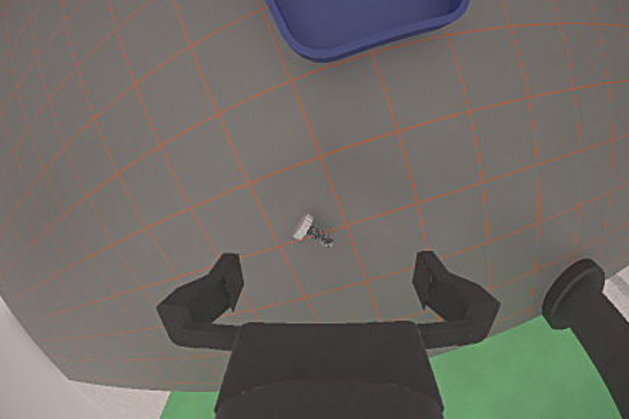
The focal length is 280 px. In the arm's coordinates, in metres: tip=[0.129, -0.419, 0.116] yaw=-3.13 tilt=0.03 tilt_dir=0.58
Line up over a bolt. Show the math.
Bolt: pixel (311, 231)
Going straight down, the gripper lands at: (329, 223)
Error right in the image ≈ -0.012 m
Error up in the image ≈ 0.000 m
Image right, in the arm's axes = (cos(yaw), sin(yaw)) = (cos(-3.13), sin(-3.13)) = (-1.000, -0.012)
Image up, in the arm's axes = (-sin(yaw), cos(yaw)) = (0.012, -1.000)
Move = error right · image right + error up · image up = -0.012 · (-1.000, -0.012) + 0.000 · (0.012, -1.000) = (0.012, 0.000) m
Goal = tip + move = (0.129, -0.419) + (0.012, 0.000) = (0.141, -0.419) m
Length of the move = √(0.012² + 0.000²) = 0.012 m
Already lined up (within 0.02 m)? 0.012 < 0.02, so yes
